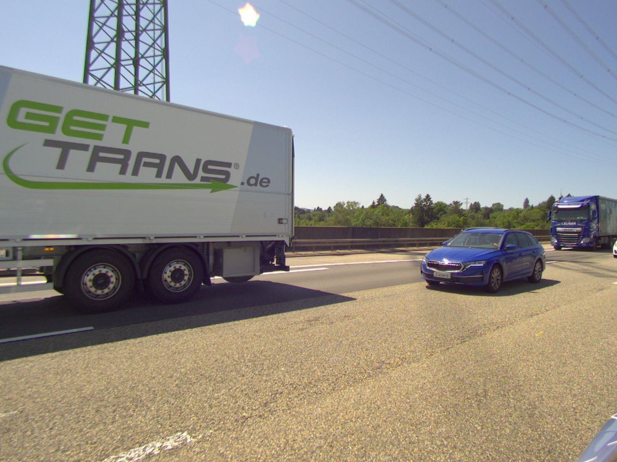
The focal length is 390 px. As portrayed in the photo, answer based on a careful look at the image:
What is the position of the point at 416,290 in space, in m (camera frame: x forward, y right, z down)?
(9.04, 2.53, 1.33)

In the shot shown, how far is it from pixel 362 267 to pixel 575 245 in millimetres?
21836

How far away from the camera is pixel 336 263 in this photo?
15848 mm

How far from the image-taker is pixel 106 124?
6.43 meters

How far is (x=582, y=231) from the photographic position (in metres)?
26.8

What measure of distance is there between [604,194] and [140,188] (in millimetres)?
32444

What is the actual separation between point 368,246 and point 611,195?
2045cm

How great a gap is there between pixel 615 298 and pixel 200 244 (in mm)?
8839

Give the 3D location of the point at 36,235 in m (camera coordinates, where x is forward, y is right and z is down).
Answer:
(5.84, -4.08, 0.06)

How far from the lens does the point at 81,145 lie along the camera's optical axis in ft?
20.3

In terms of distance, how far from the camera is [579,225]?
26.8 m

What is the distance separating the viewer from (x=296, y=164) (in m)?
8.98

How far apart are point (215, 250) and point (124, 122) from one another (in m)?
3.02

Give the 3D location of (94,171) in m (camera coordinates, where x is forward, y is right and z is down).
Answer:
(6.31, -3.48, -0.93)

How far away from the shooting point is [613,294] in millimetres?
8753

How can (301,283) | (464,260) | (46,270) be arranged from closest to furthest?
(46,270), (464,260), (301,283)

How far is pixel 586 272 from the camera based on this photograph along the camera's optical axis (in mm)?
13005

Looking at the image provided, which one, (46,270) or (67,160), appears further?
(46,270)

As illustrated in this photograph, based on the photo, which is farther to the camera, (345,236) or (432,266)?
(345,236)

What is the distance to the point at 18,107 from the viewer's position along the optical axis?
5.66 m

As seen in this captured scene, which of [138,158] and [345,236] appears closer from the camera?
[138,158]

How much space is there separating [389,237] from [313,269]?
13347 millimetres

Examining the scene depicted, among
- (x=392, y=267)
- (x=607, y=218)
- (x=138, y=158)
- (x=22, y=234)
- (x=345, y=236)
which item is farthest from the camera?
(x=607, y=218)
